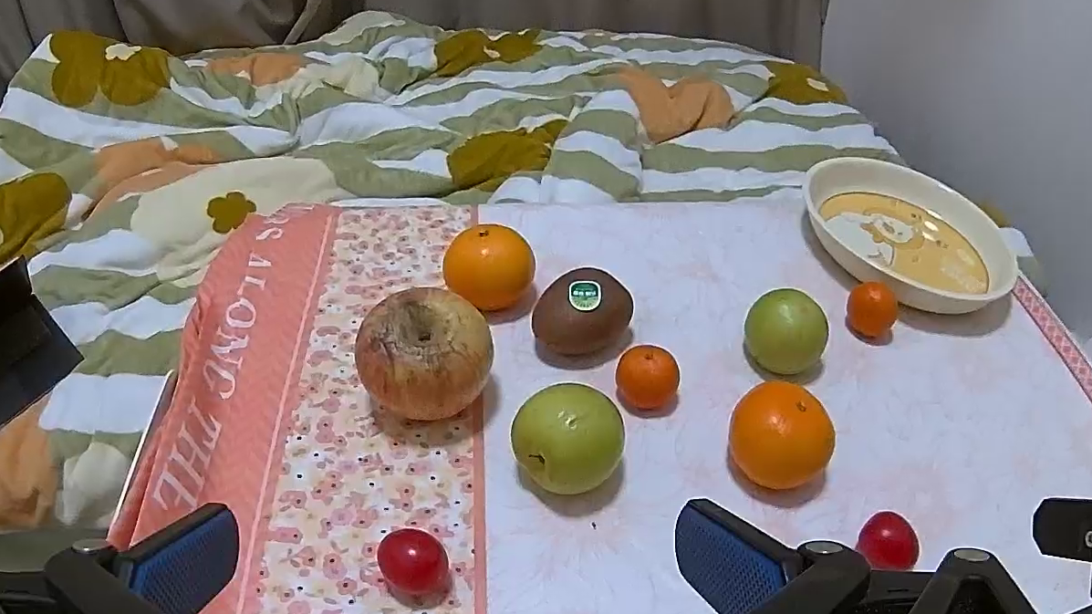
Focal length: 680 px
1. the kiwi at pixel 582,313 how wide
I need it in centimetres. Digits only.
4.9
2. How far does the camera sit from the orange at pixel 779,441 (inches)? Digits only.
12.0
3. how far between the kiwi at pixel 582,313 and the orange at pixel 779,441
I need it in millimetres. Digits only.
133
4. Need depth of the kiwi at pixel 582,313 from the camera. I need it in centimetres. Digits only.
38.1
